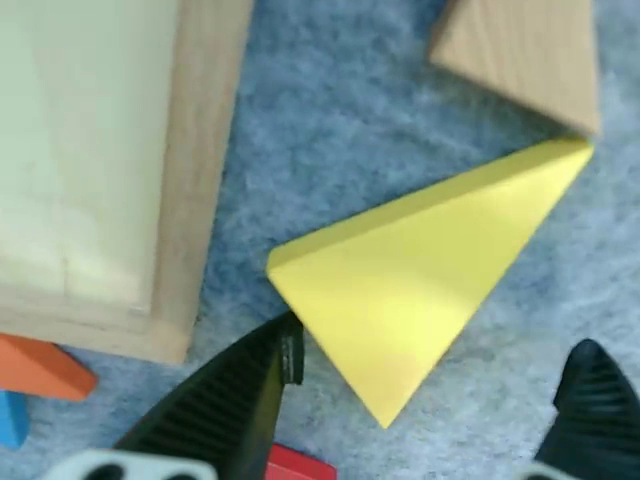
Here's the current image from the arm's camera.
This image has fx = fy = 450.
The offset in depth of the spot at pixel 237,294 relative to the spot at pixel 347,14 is 3.8 cm.
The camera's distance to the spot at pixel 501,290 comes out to 11.2 cm.
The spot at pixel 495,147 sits 8.9 cm from the camera.
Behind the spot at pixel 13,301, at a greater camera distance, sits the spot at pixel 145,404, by 3.7 cm.
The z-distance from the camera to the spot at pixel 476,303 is 10.2 cm.
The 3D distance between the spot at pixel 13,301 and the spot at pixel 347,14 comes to 9.6 cm.
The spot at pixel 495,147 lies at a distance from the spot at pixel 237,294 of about 6.9 cm.
